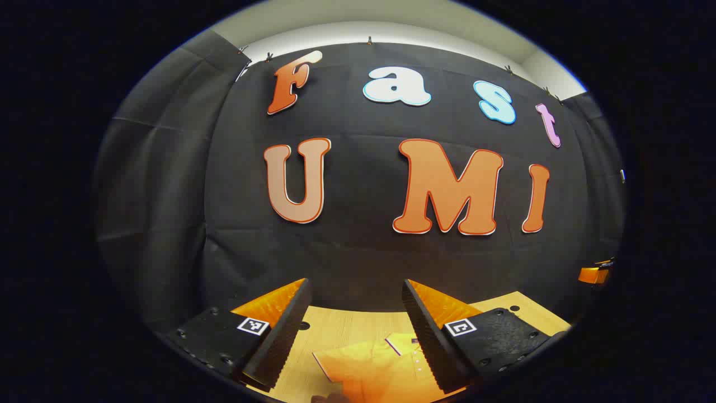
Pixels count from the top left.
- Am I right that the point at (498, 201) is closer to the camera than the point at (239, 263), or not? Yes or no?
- yes
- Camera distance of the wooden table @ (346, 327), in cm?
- about 48.7 centimeters
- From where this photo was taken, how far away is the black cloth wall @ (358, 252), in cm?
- about 57.6 centimeters
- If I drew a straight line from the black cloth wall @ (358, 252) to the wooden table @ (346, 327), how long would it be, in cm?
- about 32.2 centimeters
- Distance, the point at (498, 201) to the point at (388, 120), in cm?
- about 47.6 centimeters
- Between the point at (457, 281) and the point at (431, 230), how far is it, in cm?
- about 27.9 centimeters
